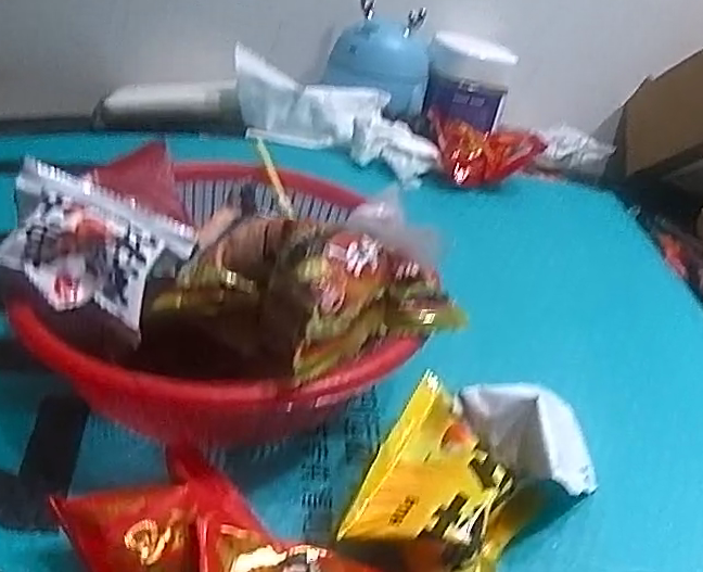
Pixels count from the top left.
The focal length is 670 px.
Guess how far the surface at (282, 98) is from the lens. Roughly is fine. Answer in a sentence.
It's 20 inches away.
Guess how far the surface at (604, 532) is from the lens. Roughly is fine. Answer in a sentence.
It's 10 inches away.
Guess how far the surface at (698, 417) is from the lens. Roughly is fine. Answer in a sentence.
It's 13 inches away.
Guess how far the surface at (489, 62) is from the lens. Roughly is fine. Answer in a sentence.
It's 21 inches away.
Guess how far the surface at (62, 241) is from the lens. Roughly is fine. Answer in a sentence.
It's 9 inches away.
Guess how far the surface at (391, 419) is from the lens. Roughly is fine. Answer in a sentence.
It's 11 inches away.
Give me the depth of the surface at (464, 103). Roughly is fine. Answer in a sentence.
The depth is 22 inches.
